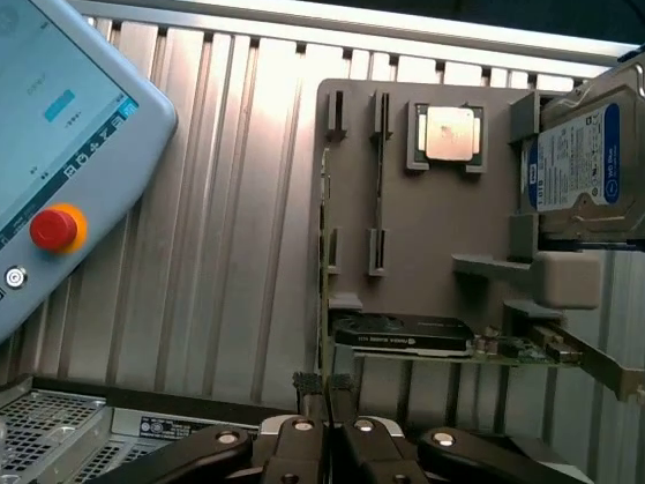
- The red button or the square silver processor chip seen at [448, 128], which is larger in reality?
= square silver processor chip
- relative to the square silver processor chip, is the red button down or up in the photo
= down
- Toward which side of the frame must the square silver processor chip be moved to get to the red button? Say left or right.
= left
